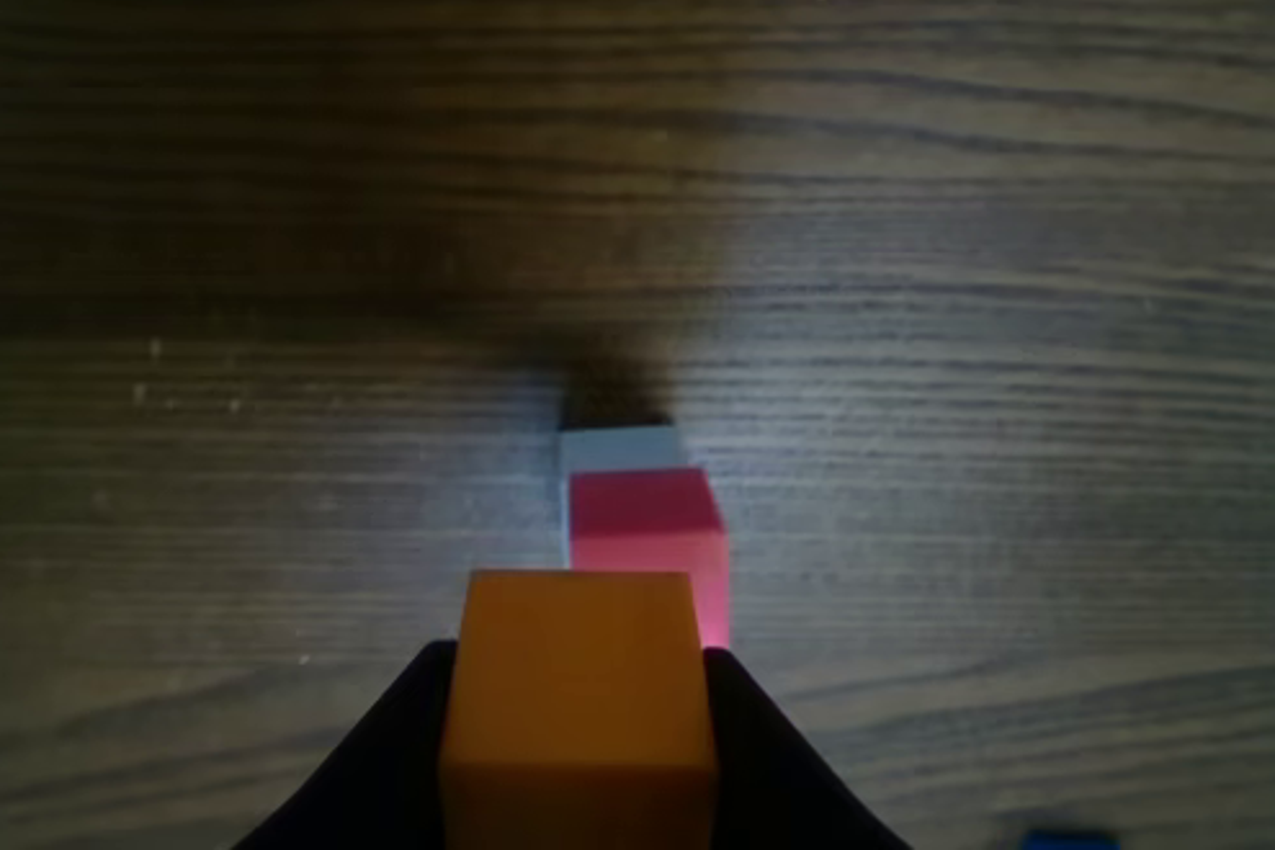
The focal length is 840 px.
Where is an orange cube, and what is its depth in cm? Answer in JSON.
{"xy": [575, 737], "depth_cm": 7.7}
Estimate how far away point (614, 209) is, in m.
0.169
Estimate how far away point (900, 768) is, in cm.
21.0
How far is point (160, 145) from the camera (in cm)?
16.5
